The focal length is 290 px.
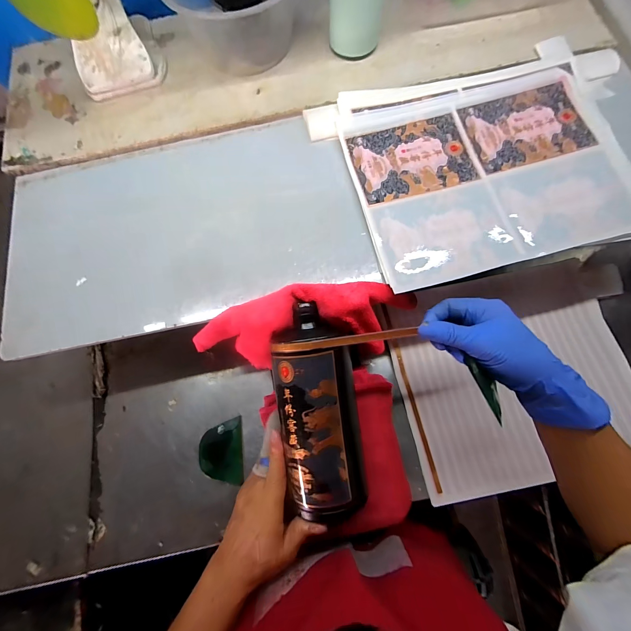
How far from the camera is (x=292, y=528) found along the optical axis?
27.5cm

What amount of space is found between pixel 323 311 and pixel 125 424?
338mm

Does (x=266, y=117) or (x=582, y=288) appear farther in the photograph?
(x=582, y=288)

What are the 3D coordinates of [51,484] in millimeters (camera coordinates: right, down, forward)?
(-352, 226, 385)

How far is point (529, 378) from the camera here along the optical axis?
0.243m

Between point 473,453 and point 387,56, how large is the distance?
1.735ft

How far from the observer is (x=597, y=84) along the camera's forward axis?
0.363 metres

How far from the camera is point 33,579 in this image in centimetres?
35.3

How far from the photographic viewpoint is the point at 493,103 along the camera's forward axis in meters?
0.356

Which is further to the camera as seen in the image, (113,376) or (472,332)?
(113,376)

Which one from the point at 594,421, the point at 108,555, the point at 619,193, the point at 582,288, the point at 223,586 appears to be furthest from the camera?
the point at 582,288

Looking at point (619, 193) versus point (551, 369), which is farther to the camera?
point (619, 193)

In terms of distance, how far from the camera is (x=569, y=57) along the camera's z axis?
36.2 cm

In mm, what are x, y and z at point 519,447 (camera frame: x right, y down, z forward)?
(261, 169, 368)

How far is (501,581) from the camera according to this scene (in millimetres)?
794

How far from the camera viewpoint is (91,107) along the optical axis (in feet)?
1.242

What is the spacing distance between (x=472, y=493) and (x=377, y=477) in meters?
0.137

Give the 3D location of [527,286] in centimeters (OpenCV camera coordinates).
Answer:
(30.6, -4.1, 41.5)

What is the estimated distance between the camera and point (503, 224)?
1.043 feet

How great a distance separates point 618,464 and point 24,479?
0.669m

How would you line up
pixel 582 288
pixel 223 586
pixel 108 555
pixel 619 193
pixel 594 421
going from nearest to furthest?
pixel 594 421 → pixel 223 586 → pixel 619 193 → pixel 108 555 → pixel 582 288

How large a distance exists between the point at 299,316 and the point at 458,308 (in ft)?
0.503

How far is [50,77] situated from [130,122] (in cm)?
15.3
